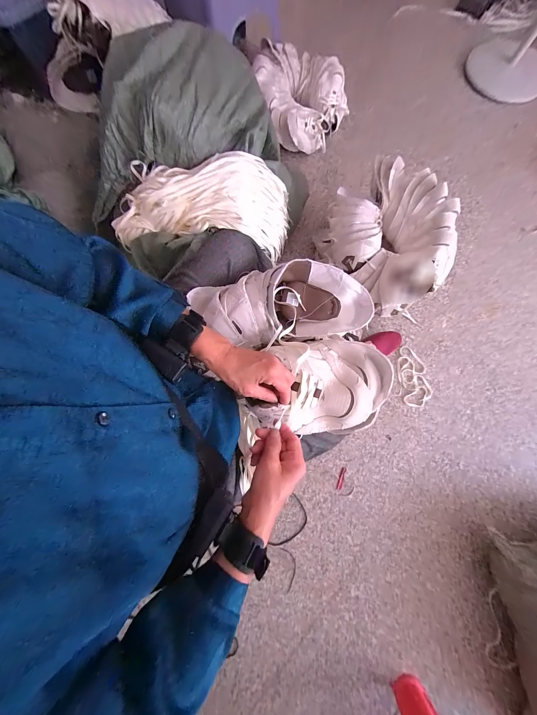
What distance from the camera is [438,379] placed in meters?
0.887

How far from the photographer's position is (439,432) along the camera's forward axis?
85.1 centimetres

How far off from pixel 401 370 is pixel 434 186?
576 millimetres

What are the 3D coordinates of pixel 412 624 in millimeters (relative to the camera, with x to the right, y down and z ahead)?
(438, 816, 741)

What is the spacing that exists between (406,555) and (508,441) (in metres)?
0.532

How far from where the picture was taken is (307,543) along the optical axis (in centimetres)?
78.0

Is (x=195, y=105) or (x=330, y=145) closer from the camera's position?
(x=195, y=105)

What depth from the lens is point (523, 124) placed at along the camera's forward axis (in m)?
1.100

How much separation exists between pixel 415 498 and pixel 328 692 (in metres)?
0.629

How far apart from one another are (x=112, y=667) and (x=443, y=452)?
978 mm

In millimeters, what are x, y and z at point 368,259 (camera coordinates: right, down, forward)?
(296, -288, 717)

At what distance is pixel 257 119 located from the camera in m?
0.658

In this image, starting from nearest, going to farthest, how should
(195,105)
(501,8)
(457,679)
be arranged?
(195,105), (457,679), (501,8)

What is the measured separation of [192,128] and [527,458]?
1.458 metres

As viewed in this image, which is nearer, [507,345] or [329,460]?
[329,460]

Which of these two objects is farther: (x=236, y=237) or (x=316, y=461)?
(x=316, y=461)

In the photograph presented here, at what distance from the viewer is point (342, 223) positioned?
2.515 ft

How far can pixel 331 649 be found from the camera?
73.1 cm

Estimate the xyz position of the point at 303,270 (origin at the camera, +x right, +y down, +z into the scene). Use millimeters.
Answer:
(72, -178, 499)

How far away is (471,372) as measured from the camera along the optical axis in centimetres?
89.8

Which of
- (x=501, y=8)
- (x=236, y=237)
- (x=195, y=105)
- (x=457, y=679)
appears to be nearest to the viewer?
(x=236, y=237)

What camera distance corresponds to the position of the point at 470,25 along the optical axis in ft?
3.579

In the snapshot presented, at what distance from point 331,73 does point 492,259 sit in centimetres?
97.2
